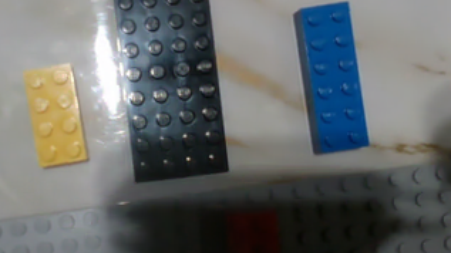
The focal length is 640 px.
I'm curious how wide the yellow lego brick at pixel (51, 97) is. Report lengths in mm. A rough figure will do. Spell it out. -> fifteen millimetres
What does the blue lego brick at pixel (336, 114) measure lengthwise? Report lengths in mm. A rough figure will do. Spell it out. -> forty-eight millimetres
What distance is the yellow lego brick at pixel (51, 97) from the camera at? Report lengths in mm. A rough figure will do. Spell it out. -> two hundred nine millimetres
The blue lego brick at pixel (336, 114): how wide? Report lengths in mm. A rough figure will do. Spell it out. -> seventeen millimetres
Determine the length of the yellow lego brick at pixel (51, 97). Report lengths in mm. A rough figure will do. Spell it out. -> thirty-one millimetres
